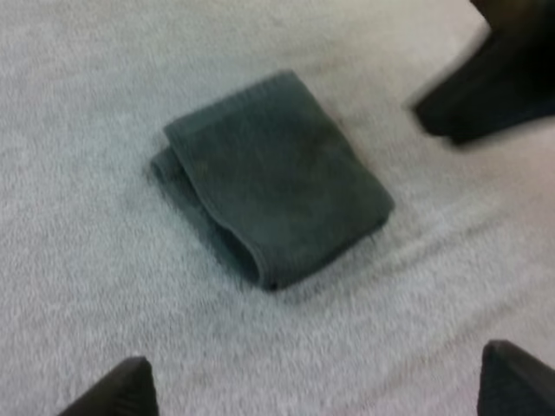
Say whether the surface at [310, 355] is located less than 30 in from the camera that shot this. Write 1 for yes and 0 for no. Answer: 1
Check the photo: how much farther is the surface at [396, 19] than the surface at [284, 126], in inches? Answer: 5.6 in
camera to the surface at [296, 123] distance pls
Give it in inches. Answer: 17.0 in
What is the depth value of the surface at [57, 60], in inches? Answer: 15.5 in
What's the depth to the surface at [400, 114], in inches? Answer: 19.7 in
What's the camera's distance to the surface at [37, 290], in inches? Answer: 12.4 in
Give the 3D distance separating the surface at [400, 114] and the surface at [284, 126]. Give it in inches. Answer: 5.3 in
